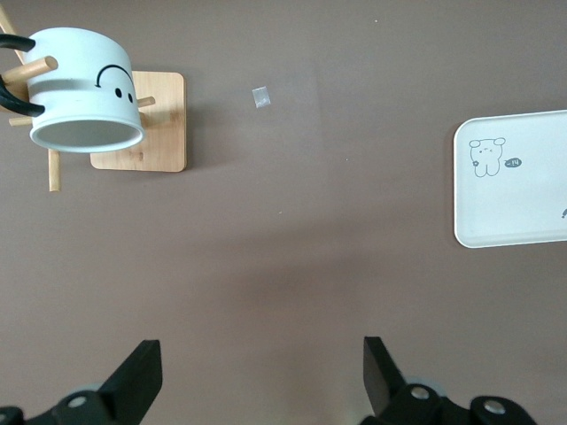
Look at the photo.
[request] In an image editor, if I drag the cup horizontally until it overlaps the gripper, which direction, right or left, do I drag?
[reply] right
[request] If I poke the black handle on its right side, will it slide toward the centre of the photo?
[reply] no
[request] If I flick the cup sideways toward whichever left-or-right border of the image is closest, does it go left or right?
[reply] left
